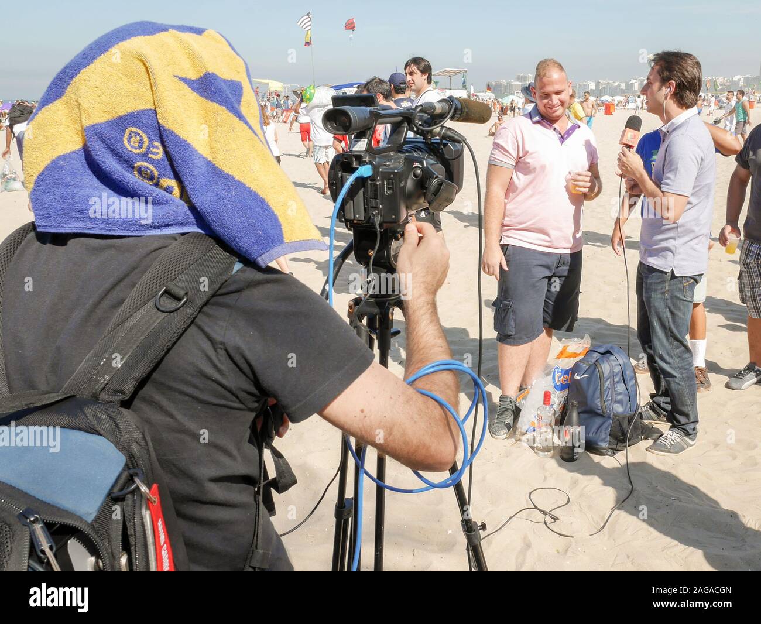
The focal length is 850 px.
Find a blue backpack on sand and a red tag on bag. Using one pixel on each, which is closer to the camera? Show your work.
Blue backpack on sand: pixel (607, 400), depth ~ 307.7 cm
Red tag on bag: pixel (160, 534), depth ~ 117.9 cm
Compare the depths: 117.9 < 307.7
Answer: red tag on bag
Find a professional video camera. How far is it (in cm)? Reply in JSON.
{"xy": [396, 169], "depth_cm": 155.6}
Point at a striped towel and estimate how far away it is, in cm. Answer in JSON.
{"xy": [160, 145], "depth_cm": 119.6}
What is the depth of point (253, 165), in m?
1.22
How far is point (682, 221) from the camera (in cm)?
297.1
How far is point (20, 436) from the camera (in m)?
1.13
